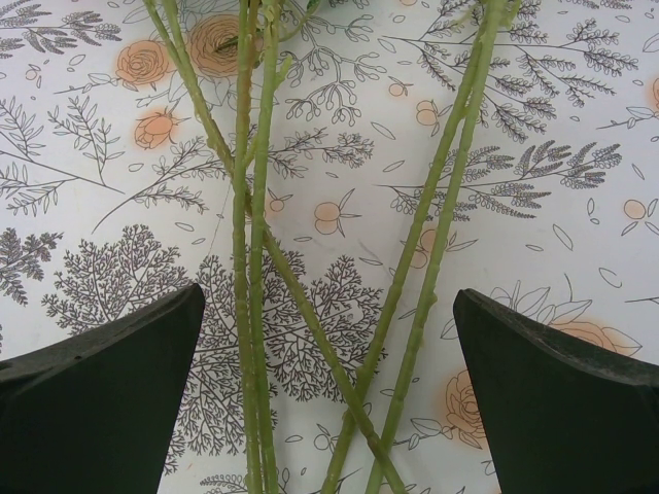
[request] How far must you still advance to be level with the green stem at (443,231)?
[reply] Something like 1.4 inches.
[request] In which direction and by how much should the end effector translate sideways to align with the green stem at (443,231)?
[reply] 2.0 inches to the right, approximately.
